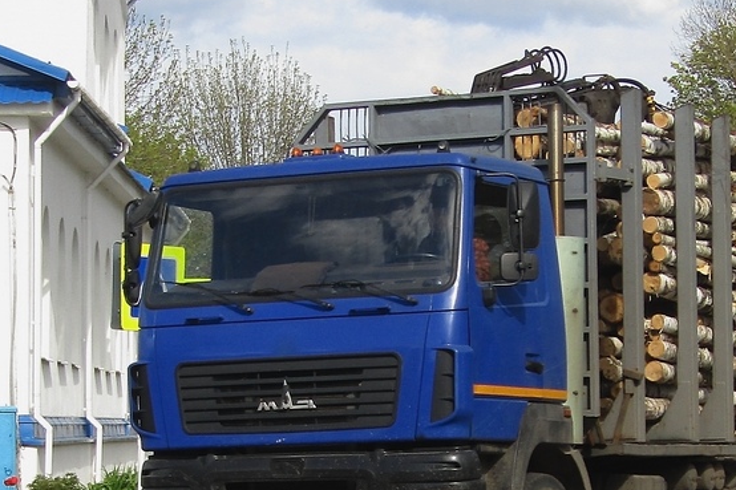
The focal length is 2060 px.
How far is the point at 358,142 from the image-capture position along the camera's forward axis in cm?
1453

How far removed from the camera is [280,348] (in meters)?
12.1

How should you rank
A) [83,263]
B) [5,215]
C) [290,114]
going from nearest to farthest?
[5,215]
[83,263]
[290,114]

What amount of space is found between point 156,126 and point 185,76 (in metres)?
1.81

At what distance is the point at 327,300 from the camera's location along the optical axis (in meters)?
12.0

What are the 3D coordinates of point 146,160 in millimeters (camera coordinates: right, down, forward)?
(-6297, -2426, 59138)

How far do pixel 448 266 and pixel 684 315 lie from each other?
2848 millimetres

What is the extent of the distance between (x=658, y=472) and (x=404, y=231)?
326 cm

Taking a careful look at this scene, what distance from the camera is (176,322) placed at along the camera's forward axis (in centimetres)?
1244

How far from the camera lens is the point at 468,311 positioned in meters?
11.9

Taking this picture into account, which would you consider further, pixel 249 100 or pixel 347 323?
pixel 249 100

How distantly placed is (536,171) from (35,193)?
13086 millimetres

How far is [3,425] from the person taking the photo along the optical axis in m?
24.2

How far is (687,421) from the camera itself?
14.2 m

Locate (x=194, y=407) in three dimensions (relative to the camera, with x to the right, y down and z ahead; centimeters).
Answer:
(-103, 97, 1237)

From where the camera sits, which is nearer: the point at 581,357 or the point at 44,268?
the point at 581,357

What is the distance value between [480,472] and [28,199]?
46.6 ft

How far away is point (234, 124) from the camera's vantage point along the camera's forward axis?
60.5 metres

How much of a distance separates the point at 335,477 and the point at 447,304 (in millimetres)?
1194

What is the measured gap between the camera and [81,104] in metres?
25.9

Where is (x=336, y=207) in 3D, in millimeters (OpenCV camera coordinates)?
(-186, -223, 12343)

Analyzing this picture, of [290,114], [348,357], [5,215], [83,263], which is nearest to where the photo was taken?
[348,357]

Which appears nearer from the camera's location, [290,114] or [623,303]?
[623,303]
